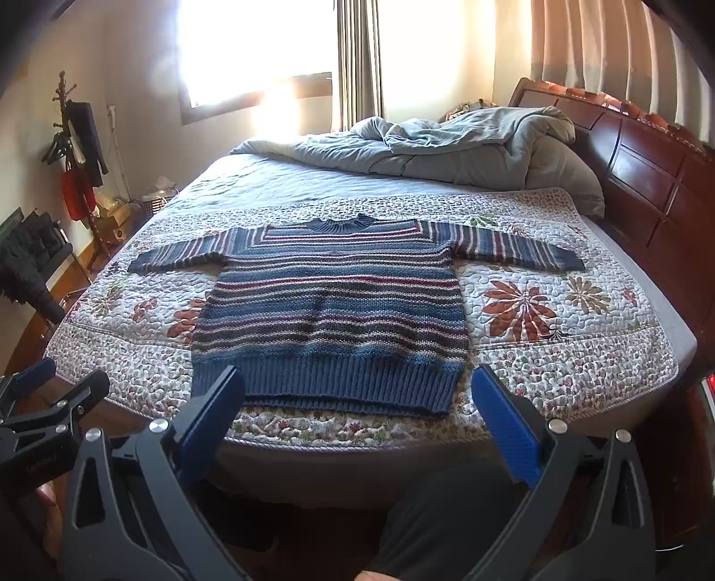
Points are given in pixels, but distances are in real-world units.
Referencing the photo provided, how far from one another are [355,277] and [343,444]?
0.315 metres

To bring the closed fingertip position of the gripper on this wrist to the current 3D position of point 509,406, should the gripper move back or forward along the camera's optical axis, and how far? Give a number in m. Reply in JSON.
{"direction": "back", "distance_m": 0.049}

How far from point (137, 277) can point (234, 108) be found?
1918 mm

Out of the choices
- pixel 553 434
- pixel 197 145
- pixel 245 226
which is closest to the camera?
pixel 553 434

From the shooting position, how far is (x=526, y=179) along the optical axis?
820 millimetres

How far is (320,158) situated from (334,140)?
0.186 m

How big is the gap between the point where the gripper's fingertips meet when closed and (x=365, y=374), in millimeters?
273

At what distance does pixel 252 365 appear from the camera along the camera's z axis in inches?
15.75

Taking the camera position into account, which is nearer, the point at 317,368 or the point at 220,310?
the point at 317,368

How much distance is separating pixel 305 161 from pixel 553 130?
3.866 ft

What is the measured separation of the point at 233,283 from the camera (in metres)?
0.541

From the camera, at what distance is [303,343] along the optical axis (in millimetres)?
435

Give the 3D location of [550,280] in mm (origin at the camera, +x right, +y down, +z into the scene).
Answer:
(435, -31, 523)

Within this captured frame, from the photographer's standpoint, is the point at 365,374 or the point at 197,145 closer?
the point at 365,374

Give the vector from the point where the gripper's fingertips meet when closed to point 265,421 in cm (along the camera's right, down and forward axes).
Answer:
(-13.3, 14.0, 20.9)

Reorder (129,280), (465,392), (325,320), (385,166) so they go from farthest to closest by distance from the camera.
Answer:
(385,166) > (129,280) > (325,320) > (465,392)

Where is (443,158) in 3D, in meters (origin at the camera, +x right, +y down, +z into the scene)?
(0.320, -0.522, 0.932)

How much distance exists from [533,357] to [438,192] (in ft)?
2.262

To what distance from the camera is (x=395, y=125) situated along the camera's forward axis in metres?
1.155

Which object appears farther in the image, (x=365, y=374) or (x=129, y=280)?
(x=129, y=280)

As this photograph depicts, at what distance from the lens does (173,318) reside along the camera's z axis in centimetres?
46.4

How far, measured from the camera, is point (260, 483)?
15.07 inches

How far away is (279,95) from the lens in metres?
1.697

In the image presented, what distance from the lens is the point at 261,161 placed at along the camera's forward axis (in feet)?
4.463

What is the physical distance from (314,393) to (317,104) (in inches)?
85.18

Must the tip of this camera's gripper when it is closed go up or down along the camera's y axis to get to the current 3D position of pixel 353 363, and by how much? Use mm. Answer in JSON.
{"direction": "down", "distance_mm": 66}

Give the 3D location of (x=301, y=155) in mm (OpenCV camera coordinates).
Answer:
(-298, -706, 1256)
